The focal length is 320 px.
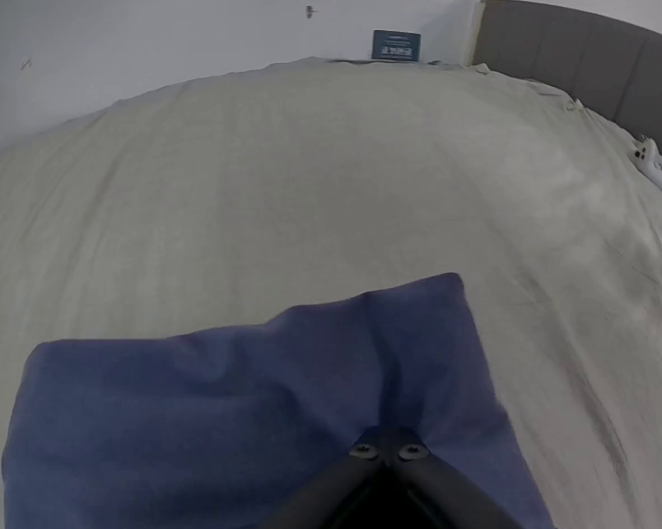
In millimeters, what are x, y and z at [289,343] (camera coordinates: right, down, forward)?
(-19, 35, 139)

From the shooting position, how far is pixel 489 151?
33.6 cm

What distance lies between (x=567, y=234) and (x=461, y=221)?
10.8 centimetres

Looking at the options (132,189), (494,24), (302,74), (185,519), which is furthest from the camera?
(494,24)

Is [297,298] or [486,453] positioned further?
[297,298]

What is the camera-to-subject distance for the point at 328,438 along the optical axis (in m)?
0.117

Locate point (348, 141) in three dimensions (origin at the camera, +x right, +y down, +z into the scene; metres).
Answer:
(0.016, -0.137, 0.337)

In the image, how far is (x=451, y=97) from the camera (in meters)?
0.501

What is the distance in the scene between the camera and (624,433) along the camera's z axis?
0.106 meters

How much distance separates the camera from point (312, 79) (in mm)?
585

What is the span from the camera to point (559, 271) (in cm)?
19.6

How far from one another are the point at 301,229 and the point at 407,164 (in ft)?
0.460

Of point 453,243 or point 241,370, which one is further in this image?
point 453,243

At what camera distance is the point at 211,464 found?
111 millimetres

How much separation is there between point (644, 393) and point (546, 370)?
0.273ft

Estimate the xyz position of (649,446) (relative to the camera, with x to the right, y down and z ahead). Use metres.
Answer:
(0.180, 0.105, 0.096)

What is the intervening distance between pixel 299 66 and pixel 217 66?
11.86 inches

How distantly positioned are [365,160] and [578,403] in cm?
27.2

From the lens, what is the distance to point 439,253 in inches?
8.25

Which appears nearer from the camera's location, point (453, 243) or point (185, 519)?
point (185, 519)

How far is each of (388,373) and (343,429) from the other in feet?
0.100

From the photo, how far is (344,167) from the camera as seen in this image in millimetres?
293

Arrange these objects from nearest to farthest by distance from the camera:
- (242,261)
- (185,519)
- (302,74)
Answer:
(185,519)
(242,261)
(302,74)
